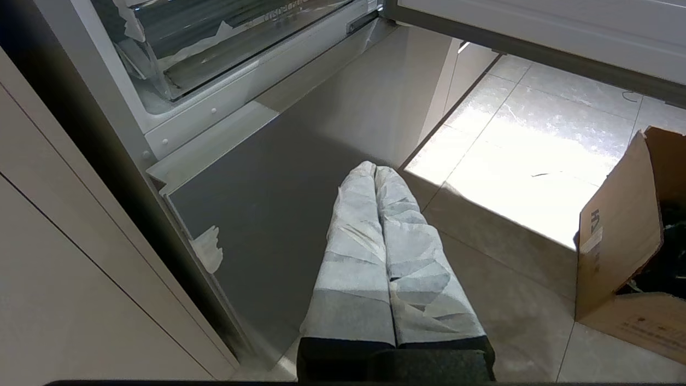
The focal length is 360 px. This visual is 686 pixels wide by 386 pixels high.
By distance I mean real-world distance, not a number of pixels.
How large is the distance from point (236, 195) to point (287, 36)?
0.26m

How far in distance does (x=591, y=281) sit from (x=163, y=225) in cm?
115.6

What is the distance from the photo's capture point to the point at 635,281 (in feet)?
3.01

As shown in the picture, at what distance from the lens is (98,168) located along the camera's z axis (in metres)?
0.45

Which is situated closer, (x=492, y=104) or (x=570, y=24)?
(x=570, y=24)

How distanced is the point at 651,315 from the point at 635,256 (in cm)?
15.8

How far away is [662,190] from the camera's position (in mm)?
1112

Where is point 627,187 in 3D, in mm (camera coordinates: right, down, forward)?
(832, -17, 1029)

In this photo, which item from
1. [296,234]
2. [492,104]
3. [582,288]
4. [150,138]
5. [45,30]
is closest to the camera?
[45,30]

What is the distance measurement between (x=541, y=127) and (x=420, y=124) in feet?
2.48

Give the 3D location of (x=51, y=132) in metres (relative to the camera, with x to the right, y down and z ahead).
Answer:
(-0.304, -0.063, 0.367)

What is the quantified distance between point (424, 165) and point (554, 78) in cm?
104.2

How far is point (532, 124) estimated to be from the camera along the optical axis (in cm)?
165.7

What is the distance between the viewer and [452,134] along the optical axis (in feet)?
5.26

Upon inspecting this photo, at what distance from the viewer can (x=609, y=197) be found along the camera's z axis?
111.7 cm

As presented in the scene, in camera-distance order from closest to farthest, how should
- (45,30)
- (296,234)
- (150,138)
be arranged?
(45,30) → (150,138) → (296,234)

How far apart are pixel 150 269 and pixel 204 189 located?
204 mm

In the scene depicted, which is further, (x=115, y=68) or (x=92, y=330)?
(x=92, y=330)

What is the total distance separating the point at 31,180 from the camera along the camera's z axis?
374mm

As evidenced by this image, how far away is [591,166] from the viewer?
1.49 m

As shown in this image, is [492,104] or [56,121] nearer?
[56,121]

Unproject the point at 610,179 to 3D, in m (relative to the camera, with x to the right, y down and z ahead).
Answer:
(0.874, -0.044, 1.150)

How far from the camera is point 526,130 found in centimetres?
162.7
